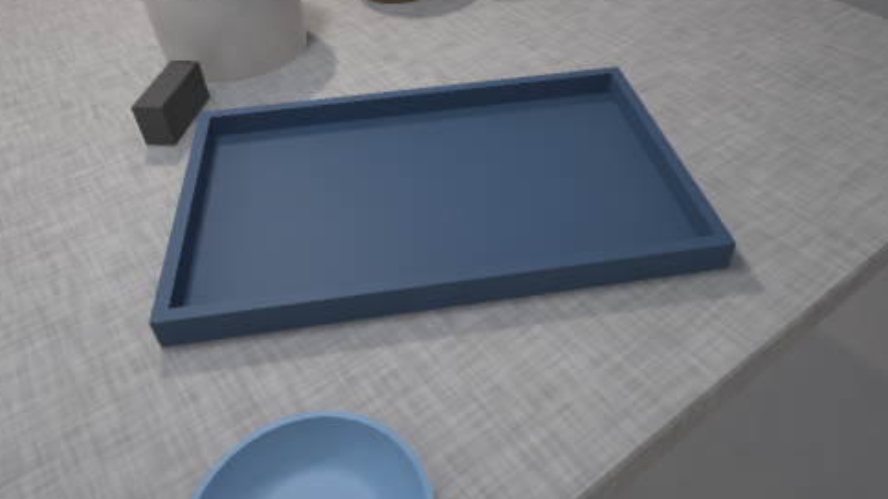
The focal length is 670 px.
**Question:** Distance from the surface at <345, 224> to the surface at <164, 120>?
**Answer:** 157 millimetres

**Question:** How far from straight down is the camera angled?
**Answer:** 45°

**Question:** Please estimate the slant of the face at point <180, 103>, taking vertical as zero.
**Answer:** 1°

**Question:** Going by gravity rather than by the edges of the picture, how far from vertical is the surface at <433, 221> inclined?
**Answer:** 90°

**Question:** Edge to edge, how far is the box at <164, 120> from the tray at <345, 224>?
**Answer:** 17 millimetres

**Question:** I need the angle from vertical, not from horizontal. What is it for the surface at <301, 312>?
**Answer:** 1°

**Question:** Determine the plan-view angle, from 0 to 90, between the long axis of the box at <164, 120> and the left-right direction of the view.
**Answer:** 83°

